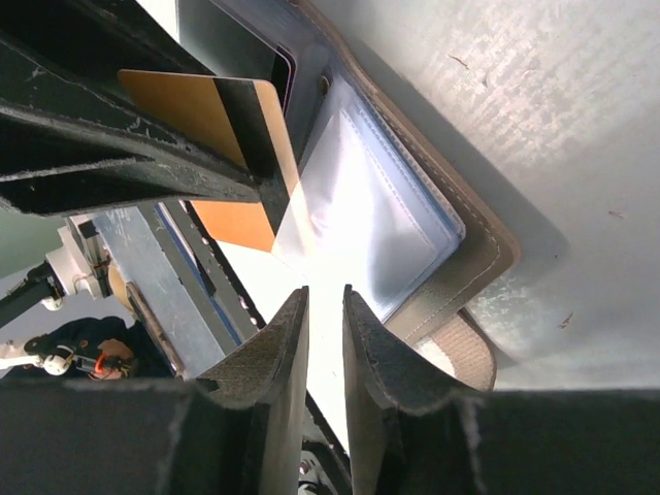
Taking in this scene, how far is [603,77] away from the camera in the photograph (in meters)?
0.08

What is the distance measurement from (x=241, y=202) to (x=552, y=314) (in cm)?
10.2

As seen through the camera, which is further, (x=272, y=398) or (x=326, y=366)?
(x=326, y=366)

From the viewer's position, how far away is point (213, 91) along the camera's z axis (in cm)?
12.4

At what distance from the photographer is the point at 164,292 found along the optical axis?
524 millimetres

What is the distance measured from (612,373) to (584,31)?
80mm

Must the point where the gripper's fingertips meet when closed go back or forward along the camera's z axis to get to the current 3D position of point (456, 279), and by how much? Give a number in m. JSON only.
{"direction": "back", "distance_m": 0.026}

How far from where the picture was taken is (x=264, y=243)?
179mm

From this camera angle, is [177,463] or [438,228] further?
[438,228]

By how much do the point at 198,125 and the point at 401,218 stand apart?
0.219ft

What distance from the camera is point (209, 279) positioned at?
1.156 feet

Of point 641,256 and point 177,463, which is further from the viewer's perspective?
point 641,256

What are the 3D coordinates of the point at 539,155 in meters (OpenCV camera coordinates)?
(0.048, -0.021, 0.100)

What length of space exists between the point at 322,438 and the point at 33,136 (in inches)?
10.11

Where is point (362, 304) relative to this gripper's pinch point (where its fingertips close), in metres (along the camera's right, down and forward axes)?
(0.011, -0.001, -0.025)

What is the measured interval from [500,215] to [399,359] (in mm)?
52

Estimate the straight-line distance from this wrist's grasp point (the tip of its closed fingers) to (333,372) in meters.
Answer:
0.11

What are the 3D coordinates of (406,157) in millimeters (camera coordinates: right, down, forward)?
(20, -24, 117)

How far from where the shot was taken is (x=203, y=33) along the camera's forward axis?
154 mm

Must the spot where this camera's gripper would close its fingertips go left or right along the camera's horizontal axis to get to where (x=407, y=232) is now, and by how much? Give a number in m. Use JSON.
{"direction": "right", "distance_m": 0.023}

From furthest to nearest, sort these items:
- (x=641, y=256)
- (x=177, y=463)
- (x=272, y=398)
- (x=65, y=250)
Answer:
1. (x=65, y=250)
2. (x=641, y=256)
3. (x=272, y=398)
4. (x=177, y=463)

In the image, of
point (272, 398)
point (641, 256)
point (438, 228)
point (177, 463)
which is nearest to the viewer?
point (177, 463)

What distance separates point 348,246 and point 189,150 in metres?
0.06

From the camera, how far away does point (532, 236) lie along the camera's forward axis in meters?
0.11

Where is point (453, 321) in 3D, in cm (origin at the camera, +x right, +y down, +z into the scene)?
(4.0, 2.4, 14.3)

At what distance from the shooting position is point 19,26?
4.76 inches

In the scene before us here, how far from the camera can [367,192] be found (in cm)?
12.9
